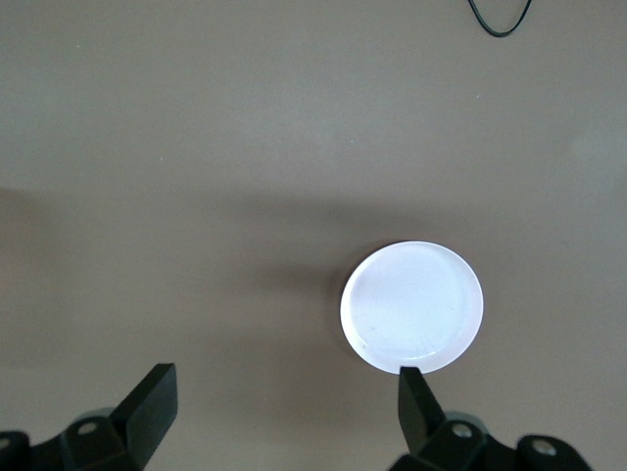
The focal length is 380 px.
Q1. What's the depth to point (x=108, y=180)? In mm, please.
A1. It's about 488 mm away.

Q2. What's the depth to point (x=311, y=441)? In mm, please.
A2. It's about 556 mm away.

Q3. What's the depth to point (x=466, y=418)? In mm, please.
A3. It's about 544 mm away.

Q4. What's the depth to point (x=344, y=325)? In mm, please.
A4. It's about 500 mm away.

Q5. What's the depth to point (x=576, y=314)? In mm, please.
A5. It's about 510 mm away.

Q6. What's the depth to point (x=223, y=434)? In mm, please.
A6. It's about 557 mm away.

